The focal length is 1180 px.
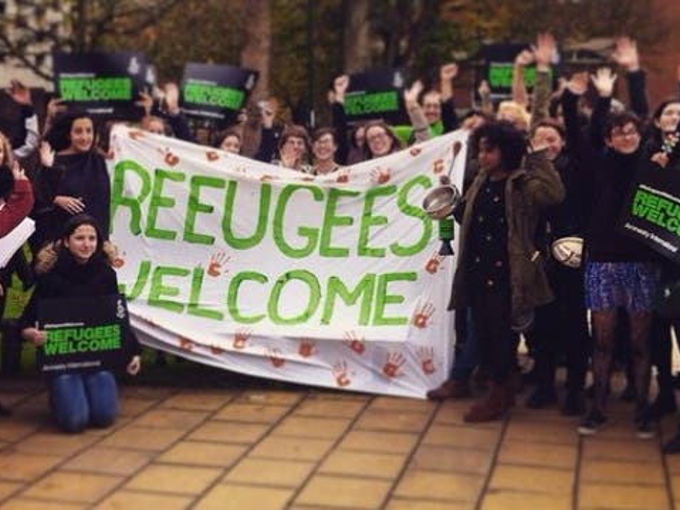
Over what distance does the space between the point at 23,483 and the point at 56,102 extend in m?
3.97

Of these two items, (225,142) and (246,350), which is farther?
(225,142)

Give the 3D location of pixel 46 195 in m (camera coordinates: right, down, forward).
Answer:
(-1.89, -0.38, 7.57)

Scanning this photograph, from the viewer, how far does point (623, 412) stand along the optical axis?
24.1ft

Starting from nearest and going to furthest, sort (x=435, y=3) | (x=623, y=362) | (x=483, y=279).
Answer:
(x=483, y=279) → (x=623, y=362) → (x=435, y=3)

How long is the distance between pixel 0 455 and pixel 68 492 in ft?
2.63

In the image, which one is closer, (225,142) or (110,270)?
(110,270)

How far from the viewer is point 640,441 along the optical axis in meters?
6.68

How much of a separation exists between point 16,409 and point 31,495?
1740 mm

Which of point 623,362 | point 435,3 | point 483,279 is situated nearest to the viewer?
point 483,279

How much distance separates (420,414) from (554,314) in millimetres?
1055

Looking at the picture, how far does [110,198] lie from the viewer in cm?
800

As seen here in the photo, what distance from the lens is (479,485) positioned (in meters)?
5.87

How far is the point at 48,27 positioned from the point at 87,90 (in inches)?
742

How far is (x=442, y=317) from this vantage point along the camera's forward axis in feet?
25.1

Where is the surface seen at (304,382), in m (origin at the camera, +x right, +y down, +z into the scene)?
(-0.23, 0.84, 7.80)

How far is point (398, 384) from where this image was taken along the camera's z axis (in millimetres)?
7715

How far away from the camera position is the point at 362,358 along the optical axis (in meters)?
7.74

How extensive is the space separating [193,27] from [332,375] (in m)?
23.5

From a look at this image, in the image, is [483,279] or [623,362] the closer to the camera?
[483,279]

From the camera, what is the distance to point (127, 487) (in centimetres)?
577

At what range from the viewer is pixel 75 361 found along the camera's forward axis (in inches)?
274

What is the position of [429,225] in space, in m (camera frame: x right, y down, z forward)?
(0.59, -0.20, 7.80)
